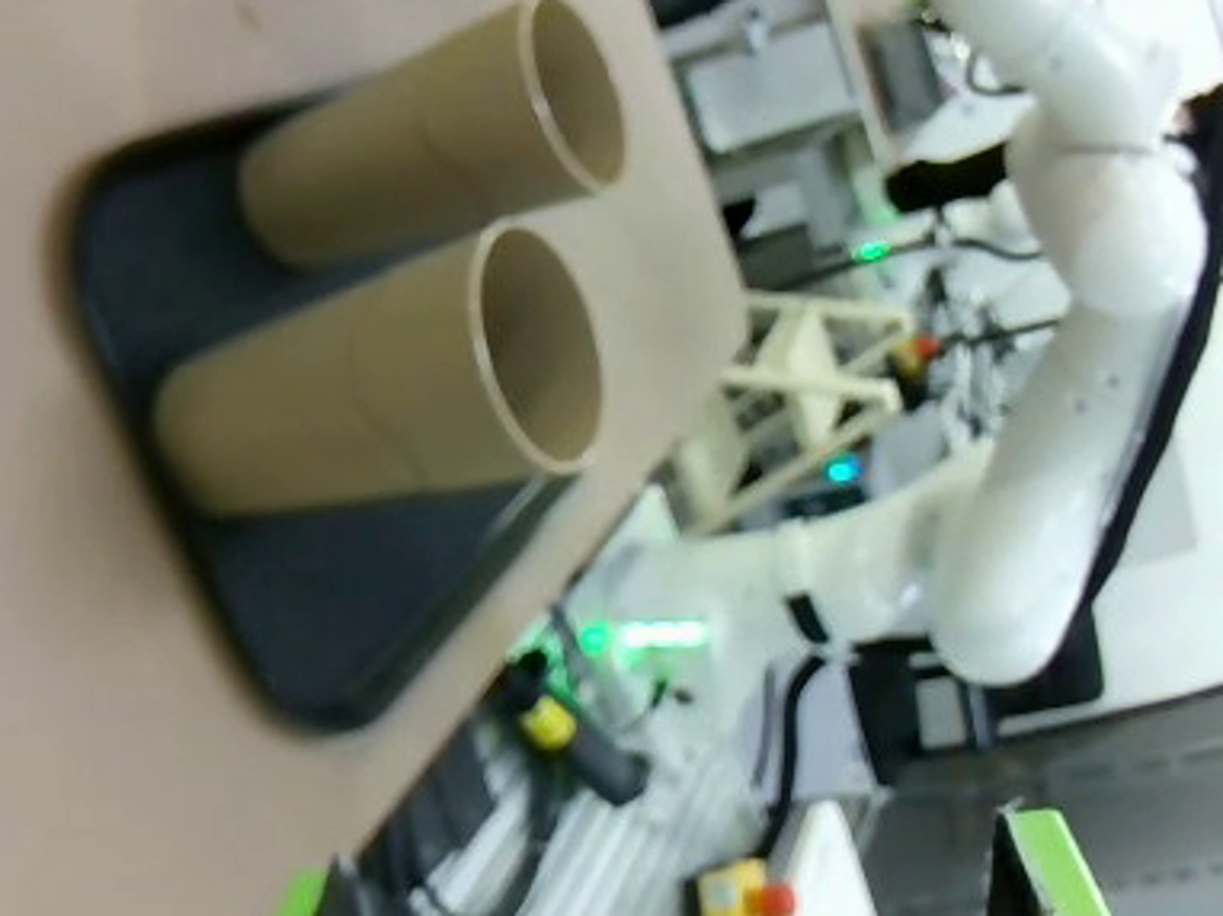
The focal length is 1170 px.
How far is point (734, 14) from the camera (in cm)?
209.6
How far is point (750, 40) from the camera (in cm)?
212.7
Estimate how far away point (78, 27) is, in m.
0.426
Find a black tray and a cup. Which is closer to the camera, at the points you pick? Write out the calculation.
Black tray: at (337, 600), depth ≈ 50.9 cm
Cup: at (443, 376), depth ≈ 35.5 cm
Depths: 35.5 < 50.9
Closer to the camera: cup
